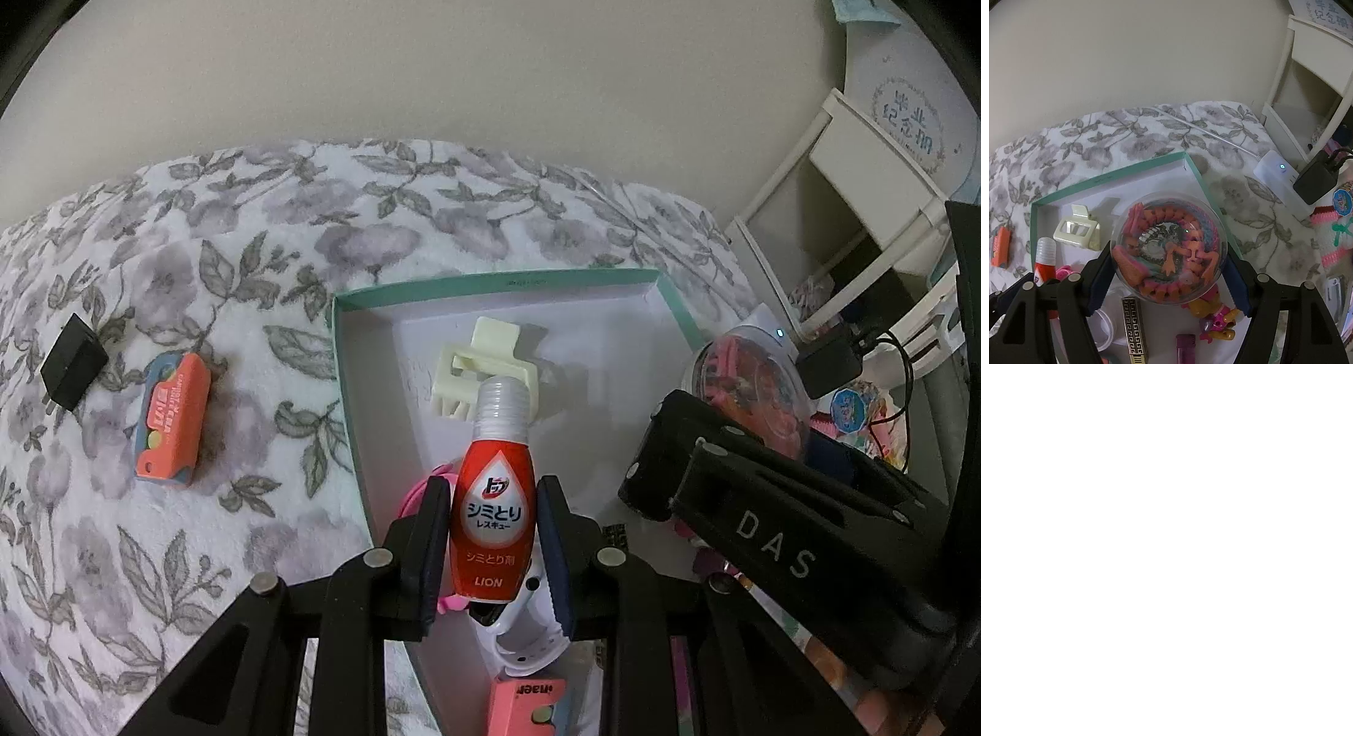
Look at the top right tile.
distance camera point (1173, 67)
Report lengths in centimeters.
30.8
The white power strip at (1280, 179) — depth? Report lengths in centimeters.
22.0
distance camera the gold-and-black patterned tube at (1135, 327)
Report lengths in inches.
4.8
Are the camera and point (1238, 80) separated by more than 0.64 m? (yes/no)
no
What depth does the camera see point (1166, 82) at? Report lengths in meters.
0.335
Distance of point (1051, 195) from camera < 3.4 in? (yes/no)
no
